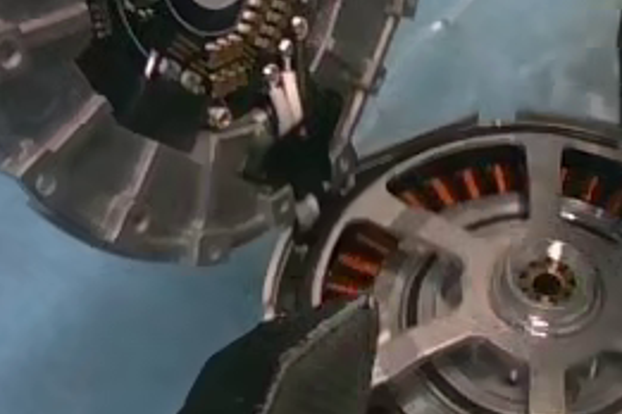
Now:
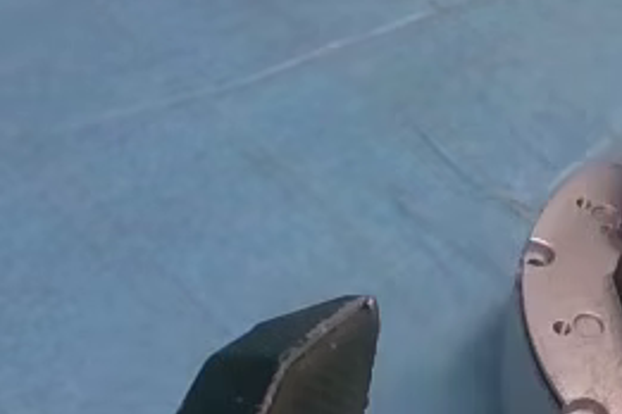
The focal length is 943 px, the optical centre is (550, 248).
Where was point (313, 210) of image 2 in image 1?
[52, 276]
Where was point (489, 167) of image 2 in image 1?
hidden
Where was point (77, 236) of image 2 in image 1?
out of view
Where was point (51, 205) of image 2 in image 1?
out of view
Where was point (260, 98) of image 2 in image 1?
out of view
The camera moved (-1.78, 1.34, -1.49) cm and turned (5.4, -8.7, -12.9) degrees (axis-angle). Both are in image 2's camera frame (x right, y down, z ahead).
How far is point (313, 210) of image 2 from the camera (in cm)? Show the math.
Match in image 1: (52, 276)
Lens distortion: small
With the camera's turn undone = (52, 276) rotated by (-5.4, 8.7, 12.9) degrees = (217, 270)
Disparity in x = 217 - 313 = -96 px
Pixels from centre = 217 - 550 = -333 px
Depth = (focal length * move right - pixels from centre * move ahead) / disparity = (943 * (-1.78) - (-333) * (-1.49)) / (-96) = (-1678.54 - 496.17) / (-96) = -2174.71 / (-96) = 22.7 cm
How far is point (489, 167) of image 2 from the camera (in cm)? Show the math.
Match in image 1: hidden, so can't triangulate
Estimated depth: about 23.8 cm
